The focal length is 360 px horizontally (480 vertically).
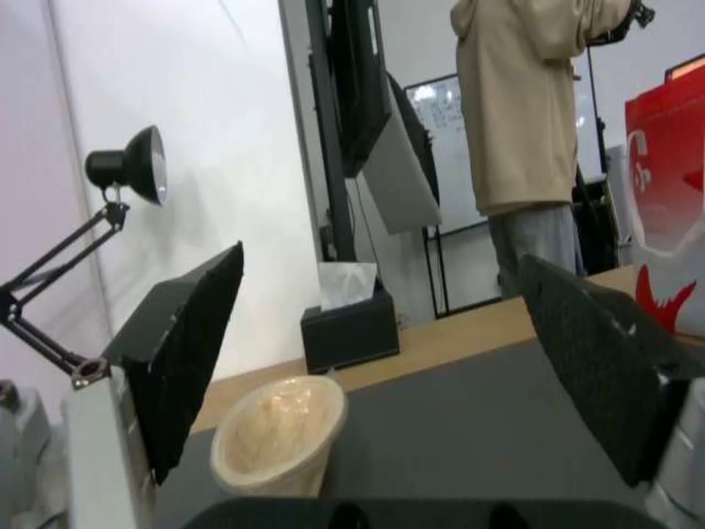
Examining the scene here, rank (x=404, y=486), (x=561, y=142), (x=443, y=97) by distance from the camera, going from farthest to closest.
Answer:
(x=443, y=97) → (x=561, y=142) → (x=404, y=486)

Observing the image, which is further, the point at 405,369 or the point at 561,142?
the point at 561,142

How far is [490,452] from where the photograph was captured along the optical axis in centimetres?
41.9

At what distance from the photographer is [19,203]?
0.849 metres

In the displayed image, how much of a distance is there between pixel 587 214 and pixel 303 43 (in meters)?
2.429

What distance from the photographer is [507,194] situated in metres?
1.298

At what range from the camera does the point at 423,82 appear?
292.9 cm

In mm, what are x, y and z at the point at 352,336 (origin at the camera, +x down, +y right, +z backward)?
(110, -1, -751)

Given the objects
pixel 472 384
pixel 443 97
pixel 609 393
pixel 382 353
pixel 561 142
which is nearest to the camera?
pixel 609 393

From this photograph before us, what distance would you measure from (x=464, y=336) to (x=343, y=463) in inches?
15.85

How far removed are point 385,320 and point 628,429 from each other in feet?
2.188

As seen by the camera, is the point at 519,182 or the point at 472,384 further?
the point at 519,182

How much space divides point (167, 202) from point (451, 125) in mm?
2496

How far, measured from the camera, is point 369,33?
2.794ft

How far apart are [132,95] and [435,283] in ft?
8.276

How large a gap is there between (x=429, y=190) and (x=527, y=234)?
637 mm

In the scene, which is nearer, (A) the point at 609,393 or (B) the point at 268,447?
(A) the point at 609,393

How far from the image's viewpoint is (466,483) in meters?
0.385

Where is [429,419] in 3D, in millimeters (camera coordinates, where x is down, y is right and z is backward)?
(166, 111, -510)

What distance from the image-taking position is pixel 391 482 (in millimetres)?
414

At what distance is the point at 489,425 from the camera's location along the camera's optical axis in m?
0.467

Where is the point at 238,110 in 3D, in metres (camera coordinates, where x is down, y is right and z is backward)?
(-0.291, -0.285, -0.888)

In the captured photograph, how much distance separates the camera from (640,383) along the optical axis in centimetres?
8.2
